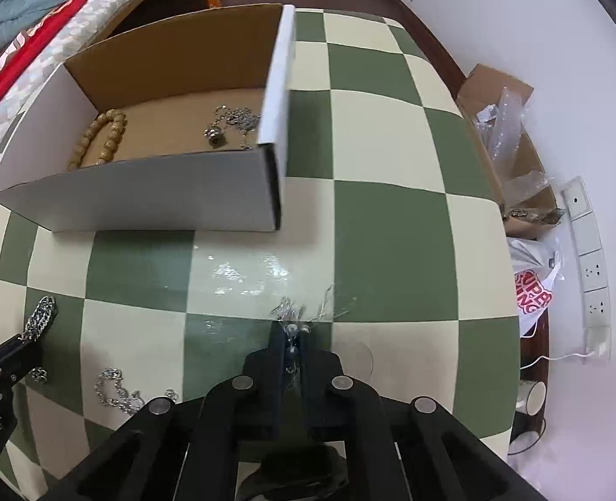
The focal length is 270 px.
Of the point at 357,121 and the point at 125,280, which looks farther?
the point at 357,121

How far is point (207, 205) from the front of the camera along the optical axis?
108 millimetres

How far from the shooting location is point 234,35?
0.123m

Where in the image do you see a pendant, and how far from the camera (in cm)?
(215,137), 14.8 cm

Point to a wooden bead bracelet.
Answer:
(102,138)

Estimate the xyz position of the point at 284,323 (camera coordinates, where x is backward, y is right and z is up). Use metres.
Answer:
(-0.125, -0.011, -0.035)

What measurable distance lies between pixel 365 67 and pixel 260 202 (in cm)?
17.0

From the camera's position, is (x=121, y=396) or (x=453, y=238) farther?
(x=453, y=238)

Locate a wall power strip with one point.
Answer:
(588, 265)

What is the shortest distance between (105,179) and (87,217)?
0.185ft

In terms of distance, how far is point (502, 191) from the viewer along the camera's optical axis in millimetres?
448

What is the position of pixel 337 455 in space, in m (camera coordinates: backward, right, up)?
(-0.104, 0.016, -0.101)

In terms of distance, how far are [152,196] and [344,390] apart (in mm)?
103

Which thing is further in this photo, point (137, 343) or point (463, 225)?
point (463, 225)

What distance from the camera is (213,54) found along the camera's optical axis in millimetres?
135

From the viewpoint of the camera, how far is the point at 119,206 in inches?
4.10

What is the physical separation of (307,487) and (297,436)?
3.0 cm

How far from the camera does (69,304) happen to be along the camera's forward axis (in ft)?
0.386

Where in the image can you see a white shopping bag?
(537, 287)

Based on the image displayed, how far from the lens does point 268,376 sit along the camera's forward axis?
8.2cm

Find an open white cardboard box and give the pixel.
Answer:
[154, 196]

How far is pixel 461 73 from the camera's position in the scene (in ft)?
2.492
